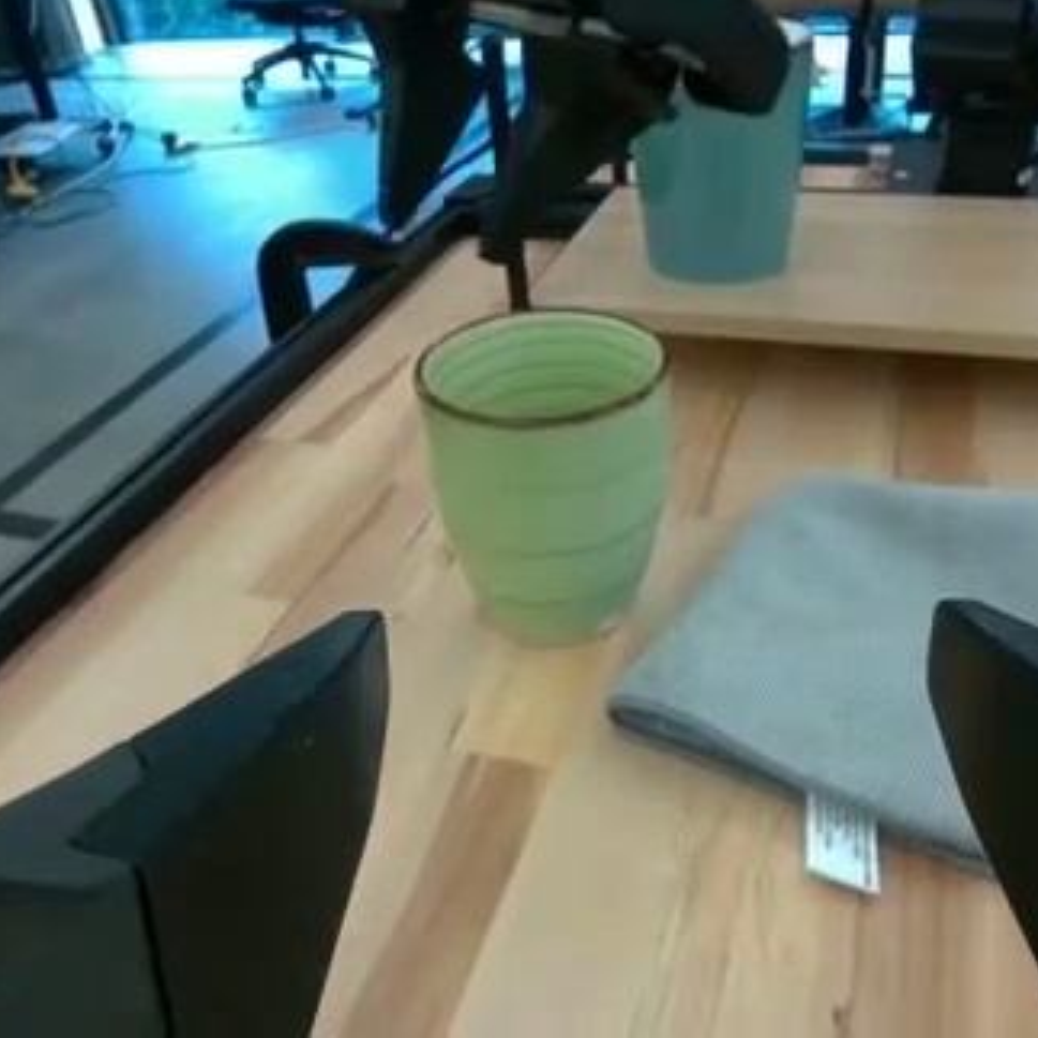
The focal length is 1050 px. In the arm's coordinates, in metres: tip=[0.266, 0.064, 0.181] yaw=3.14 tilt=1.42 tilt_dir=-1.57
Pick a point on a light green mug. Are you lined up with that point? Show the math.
Light green mug: pixel (541, 380)
Where the gripper would land if it went straight down: below the image
Offset right in the image ≈ -0.021 m
Offset up in the image ≈ 0.273 m
Image right, in the arm's axes = (cos(yaw), sin(yaw)) = (cos(3.14), sin(3.14)) = (-1.000, 0.002)
Image up, in the arm's axes = (-sin(yaw), cos(yaw)) = (-0.002, -1.000)
Move = offset right * image right + offset up * image up = -0.021 * (-1.000, 0.002) + 0.273 * (-0.002, -1.000) = (0.020, -0.273) m
Target = tip + move = (0.266, 0.064) + (0.020, -0.273) = (0.286, -0.209) m
Distance to move = sqrt(0.020^2 + (-0.273)^2) = 0.274 m
Lined up (within 0.02 m)? 0.274 >= 0.02, so no
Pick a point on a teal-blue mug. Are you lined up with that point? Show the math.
Teal-blue mug: pixel (721, 159)
Where the gripper would land if it went straight down: below the image
Offset right in the image ≈ 0.066 m
Offset up in the image ≈ 0.432 m
Image right, in the arm's axes = (cos(yaw), sin(yaw)) = (cos(3.14), sin(3.14)) = (-1.000, 0.002)
Image up, in the arm's axes = (-sin(yaw), cos(yaw)) = (-0.002, -1.000)
Move = offset right * image right + offset up * image up = 0.066 * (-1.000, 0.002) + 0.432 * (-0.002, -1.000) = (-0.067, -0.432) m
Target = tip + move = (0.266, 0.064) + (-0.067, -0.432) = (0.199, -0.368) m
Distance to move = sqrt((-0.067)^2 + (-0.432)^2) = 0.437 m
Lined up (within 0.02 m)? 0.437 >= 0.02, so no
